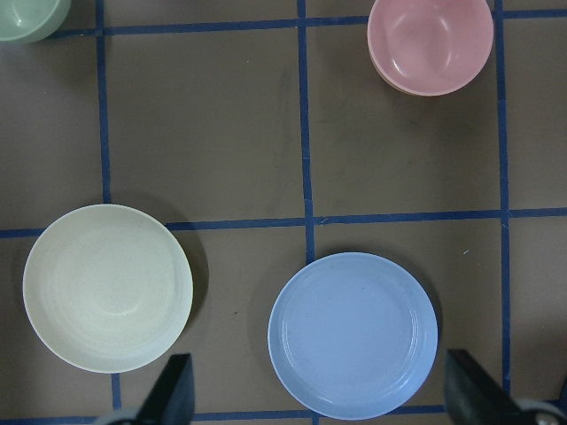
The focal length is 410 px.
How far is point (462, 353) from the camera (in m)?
0.140
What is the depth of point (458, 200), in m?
0.502
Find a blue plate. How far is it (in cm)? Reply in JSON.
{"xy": [353, 334], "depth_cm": 50.6}
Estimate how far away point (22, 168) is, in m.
0.507
